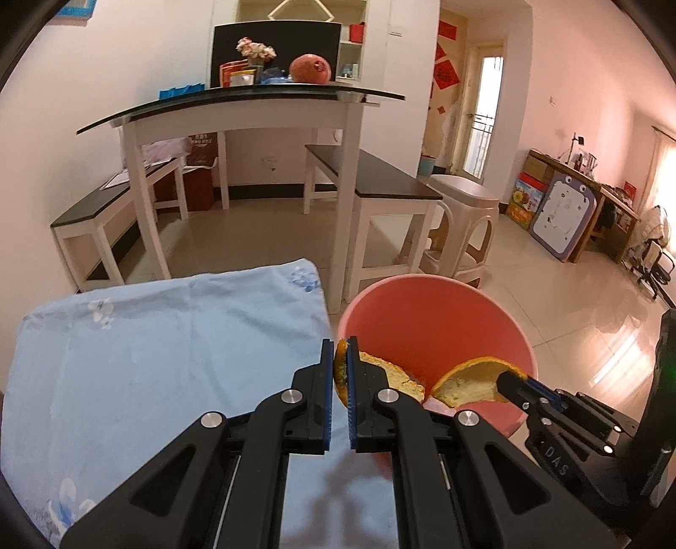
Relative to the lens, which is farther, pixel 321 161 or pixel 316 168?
pixel 316 168

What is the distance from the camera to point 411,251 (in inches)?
38.94

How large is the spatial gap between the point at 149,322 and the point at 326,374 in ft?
0.927

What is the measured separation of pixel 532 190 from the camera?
1.816 metres

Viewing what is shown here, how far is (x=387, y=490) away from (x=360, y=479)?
0.93 inches

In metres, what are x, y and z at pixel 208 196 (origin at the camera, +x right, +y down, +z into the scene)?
(-0.895, -0.558, 1.555)

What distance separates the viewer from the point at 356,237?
821 mm

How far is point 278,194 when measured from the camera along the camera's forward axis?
180.0 cm

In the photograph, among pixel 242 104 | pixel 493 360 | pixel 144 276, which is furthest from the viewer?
pixel 144 276

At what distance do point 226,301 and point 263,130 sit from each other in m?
1.643

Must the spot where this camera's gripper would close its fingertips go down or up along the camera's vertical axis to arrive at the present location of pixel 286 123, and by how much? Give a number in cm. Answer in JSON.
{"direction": "up", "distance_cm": 40.4}

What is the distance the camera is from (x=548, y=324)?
3.379 feet

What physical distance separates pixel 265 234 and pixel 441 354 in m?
1.242

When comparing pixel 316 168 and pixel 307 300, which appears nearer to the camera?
pixel 307 300

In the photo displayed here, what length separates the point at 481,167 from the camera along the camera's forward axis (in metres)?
2.548

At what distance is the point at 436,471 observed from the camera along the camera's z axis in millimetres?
43

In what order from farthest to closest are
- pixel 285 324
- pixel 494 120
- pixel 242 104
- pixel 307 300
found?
pixel 494 120
pixel 242 104
pixel 307 300
pixel 285 324

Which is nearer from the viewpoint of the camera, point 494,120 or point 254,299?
point 254,299

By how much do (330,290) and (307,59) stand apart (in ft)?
2.315

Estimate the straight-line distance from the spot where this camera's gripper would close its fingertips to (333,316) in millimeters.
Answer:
827

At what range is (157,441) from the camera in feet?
0.508

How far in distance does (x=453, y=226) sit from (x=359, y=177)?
0.408 metres

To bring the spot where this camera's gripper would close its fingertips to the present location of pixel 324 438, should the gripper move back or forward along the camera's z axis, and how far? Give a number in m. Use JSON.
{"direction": "back", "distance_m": 0.067}

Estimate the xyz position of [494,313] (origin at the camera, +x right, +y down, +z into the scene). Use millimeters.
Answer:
(197, 44, 284)

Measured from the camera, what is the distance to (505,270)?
1.382 meters

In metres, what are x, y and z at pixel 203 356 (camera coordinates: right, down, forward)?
(-0.142, 0.082, 0.237)

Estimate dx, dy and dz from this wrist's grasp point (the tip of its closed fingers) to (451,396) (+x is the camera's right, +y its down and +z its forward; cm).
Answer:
(8.8, 5.8, 4.3)
